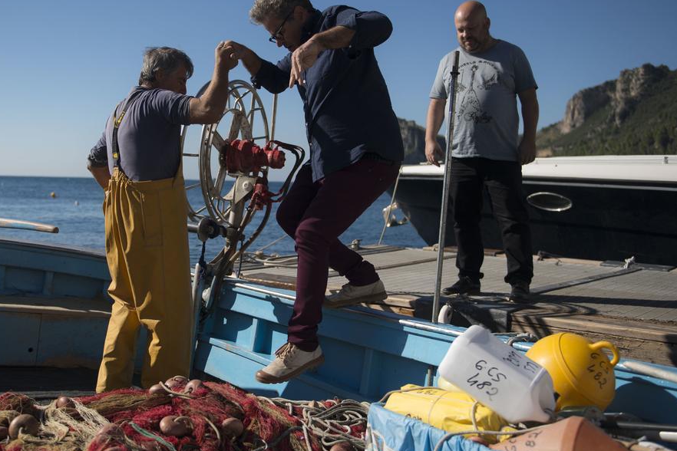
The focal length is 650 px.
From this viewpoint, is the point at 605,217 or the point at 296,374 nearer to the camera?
the point at 296,374

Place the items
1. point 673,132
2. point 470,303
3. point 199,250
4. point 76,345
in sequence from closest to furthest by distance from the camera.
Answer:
point 470,303 < point 76,345 < point 673,132 < point 199,250

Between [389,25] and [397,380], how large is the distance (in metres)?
1.72

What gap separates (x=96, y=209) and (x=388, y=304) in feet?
165

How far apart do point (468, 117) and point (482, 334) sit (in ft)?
7.00

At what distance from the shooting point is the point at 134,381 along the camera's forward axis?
180 inches

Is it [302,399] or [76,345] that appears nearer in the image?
[302,399]

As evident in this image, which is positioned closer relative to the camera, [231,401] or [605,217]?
[231,401]

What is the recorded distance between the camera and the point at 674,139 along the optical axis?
1520 cm

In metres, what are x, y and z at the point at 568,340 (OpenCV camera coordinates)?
(0.83, 0.41, 2.35)

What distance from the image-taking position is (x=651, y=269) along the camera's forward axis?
6.00 metres

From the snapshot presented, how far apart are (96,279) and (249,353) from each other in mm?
2224

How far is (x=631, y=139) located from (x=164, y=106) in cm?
2144

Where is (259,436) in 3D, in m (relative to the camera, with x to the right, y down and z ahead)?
(-0.32, 0.86, 2.68)

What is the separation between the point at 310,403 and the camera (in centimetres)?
307

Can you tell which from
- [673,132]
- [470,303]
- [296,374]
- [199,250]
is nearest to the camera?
[296,374]

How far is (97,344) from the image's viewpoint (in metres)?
4.83

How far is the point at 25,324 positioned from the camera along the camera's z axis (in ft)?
15.2

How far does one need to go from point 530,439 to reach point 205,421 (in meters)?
1.28

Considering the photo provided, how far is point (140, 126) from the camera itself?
3.56m

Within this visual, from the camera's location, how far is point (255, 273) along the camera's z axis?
532 centimetres

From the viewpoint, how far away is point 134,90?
3666mm

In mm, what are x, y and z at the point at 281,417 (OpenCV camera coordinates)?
(-246, 829, 2831)
